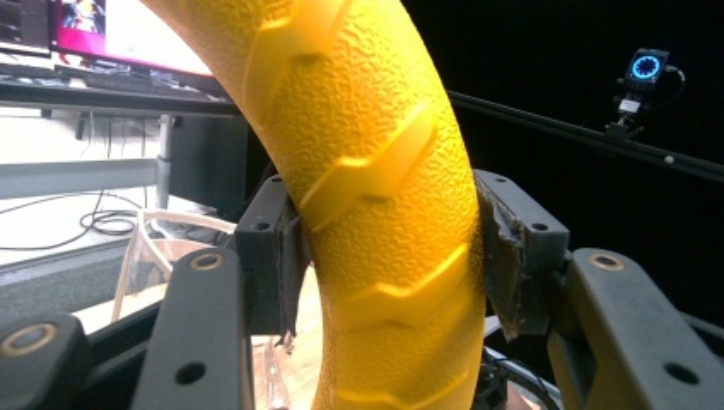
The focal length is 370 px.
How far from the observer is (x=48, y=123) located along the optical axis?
3000mm

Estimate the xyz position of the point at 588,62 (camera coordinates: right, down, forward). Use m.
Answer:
(0.633, -0.400, 1.029)

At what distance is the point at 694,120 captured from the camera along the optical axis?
0.935 meters

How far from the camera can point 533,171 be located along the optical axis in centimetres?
116.3

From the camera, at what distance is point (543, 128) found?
1.087m

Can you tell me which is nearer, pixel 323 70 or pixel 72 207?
pixel 323 70

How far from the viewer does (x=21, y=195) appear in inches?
57.68

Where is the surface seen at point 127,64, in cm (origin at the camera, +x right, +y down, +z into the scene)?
(-101.6, -61.1, 159.0)

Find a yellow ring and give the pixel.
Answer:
(376,190)

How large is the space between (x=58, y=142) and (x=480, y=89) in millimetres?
2990

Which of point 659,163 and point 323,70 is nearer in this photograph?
point 323,70

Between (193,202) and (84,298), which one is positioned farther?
(193,202)

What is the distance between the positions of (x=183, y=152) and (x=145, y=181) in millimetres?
275

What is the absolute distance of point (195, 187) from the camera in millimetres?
2073

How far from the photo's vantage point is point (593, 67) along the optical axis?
1024 mm

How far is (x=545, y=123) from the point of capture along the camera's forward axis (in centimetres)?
108.7

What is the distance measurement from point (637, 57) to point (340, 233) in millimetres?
1161

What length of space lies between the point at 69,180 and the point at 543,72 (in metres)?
1.882
